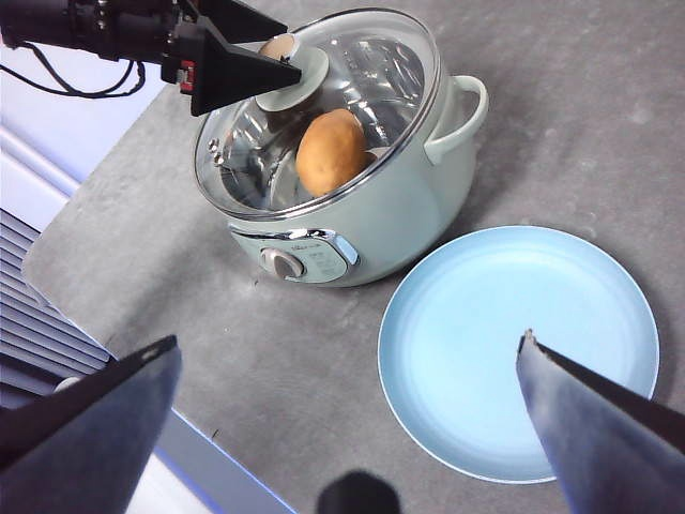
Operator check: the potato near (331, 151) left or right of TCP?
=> Left
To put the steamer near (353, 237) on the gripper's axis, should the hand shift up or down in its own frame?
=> Down
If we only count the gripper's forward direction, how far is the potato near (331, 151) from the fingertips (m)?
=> 0.324 m
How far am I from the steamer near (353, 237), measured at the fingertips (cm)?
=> 25.7 cm
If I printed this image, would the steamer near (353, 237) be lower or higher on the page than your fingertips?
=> Higher
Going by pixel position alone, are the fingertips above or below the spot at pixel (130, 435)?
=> Above
